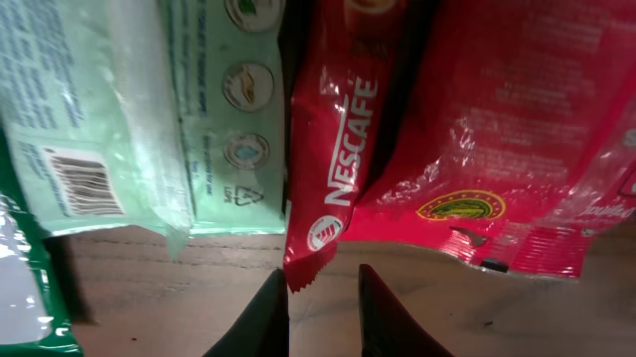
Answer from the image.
To slide the red packet at pixel (x=345, y=70) away from the barcode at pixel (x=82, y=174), which way should I push it, right or left, from the camera's view?
=> right
If the photo is rotated 180 degrees, on which side of the red packet at pixel (x=345, y=70) does the barcode appear, right or left?
=> right
If you slide a sheet of paper down over the printed photo from its top edge, which of the red packet at pixel (x=345, y=70) or the barcode gets hidden first?
=> the red packet
